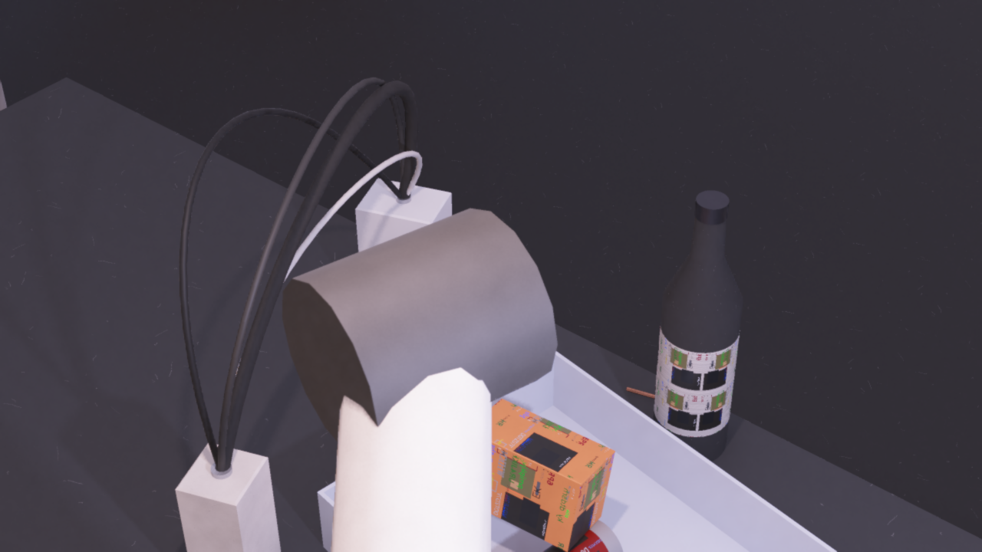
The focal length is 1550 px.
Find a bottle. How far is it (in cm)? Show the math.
Pixel: (700, 336)
Opposite edges: (660, 319), (739, 329)
Apparent size = √((739 − 660)² + (329 − 319)²) = 80 px
True size ≈ 7.4 cm
Distance = focal length × true size / apparent size = 1550 × 7.4 / 80 = 143.4 cm
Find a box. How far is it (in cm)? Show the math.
Pixel: (545, 475)
Opposite edges: (516, 526), (562, 426)
Apparent size = √((562 − 516)² + (526 − 426)²) = 110 px
True size ≈ 10.0 cm
Distance = focal length × true size / apparent size = 1550 × 10.0 / 110 = 140.9 cm
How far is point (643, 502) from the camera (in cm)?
151.3
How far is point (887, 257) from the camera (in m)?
3.012
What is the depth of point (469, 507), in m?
0.707
